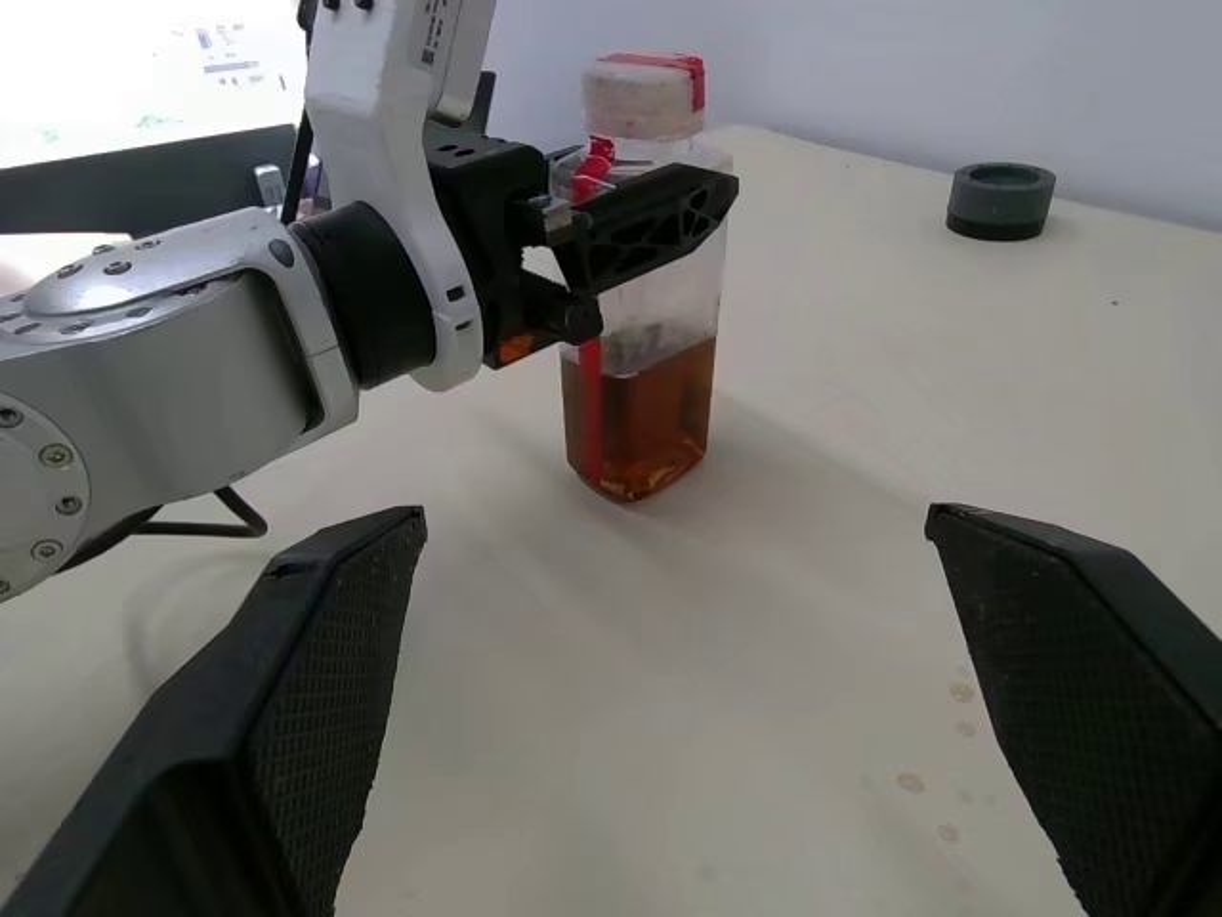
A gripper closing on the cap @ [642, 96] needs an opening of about 23 mm.
